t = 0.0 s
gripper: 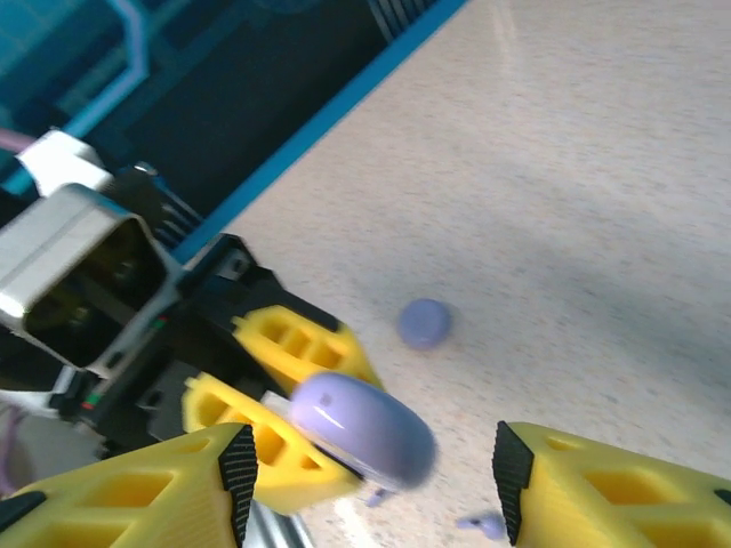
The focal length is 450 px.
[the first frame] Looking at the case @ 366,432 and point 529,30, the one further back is point 529,30.
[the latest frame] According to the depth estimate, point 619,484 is 7.0 centimetres from the camera.
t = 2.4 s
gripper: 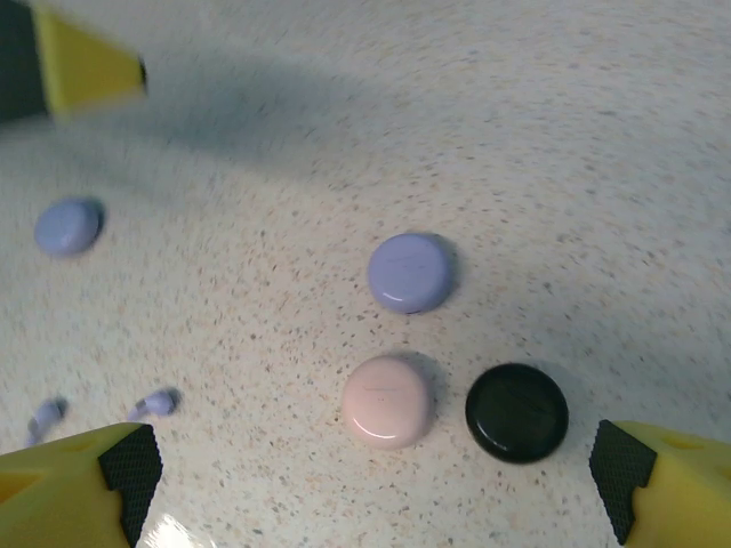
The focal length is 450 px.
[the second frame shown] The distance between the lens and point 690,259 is 24.3 centimetres.
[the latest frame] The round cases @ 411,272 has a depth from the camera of 25.6 centimetres.
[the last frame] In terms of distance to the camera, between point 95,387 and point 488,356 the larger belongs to point 95,387.
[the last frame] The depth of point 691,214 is 25.2 centimetres.
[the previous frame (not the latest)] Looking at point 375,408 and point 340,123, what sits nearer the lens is point 375,408.
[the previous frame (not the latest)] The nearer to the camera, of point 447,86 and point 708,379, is point 708,379.
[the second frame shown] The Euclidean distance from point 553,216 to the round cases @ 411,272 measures 9.5 centimetres.
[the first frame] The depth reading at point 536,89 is 52.5 centimetres.
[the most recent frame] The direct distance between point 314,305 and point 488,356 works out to 11.0 centimetres.
